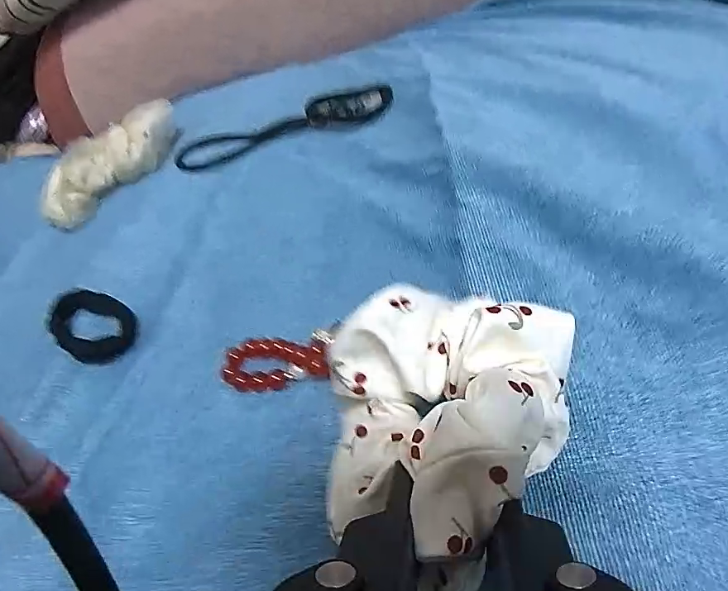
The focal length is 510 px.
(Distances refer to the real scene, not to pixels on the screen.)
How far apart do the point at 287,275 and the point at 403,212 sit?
2.36 inches

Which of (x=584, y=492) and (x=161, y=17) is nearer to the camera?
(x=584, y=492)

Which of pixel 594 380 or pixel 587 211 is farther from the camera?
pixel 587 211

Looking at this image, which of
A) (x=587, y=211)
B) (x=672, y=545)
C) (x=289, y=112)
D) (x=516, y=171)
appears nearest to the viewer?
(x=672, y=545)

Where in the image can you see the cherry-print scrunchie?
(456,390)

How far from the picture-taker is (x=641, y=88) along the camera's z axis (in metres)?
0.242

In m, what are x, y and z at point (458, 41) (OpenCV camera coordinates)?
(0.068, -0.206, 0.367)

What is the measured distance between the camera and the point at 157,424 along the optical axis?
0.197 meters

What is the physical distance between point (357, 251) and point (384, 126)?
107 millimetres

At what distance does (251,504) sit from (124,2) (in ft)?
1.886

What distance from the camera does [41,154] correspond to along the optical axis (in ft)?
1.922

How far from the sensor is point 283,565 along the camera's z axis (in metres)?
0.139

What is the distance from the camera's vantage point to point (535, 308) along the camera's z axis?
0.129 meters

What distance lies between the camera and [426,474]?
0.101 meters

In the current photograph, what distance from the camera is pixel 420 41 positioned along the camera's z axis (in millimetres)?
391

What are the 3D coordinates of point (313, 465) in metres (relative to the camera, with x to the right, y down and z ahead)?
(-0.018, 0.056, 0.161)

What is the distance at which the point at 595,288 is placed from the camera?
0.163 metres

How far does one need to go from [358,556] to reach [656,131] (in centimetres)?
23.0
